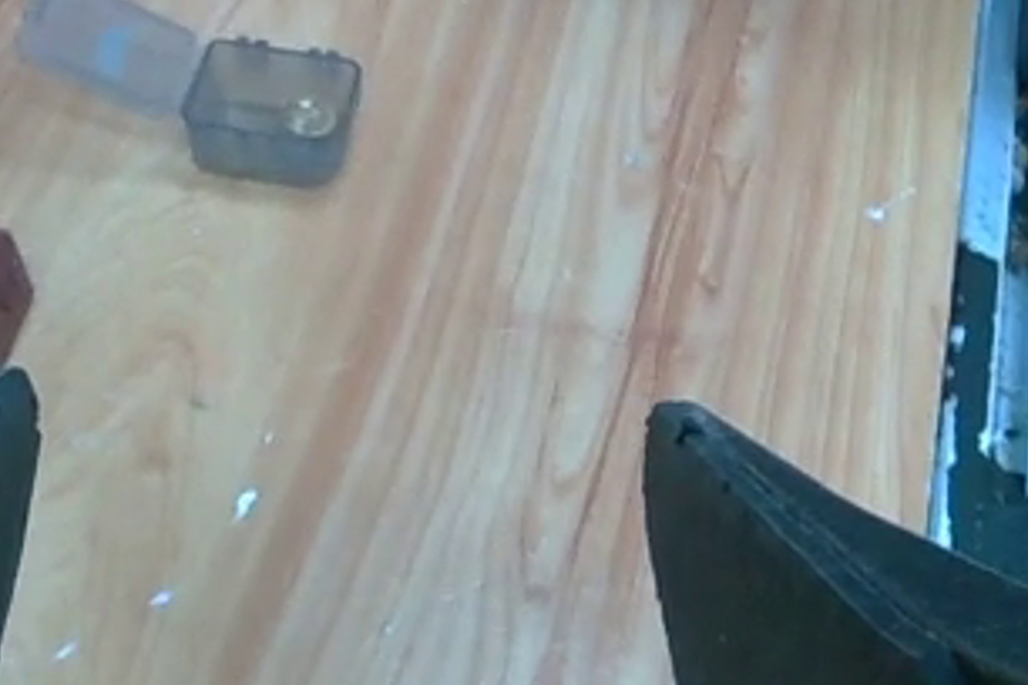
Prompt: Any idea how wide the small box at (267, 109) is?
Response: around 0.039 m

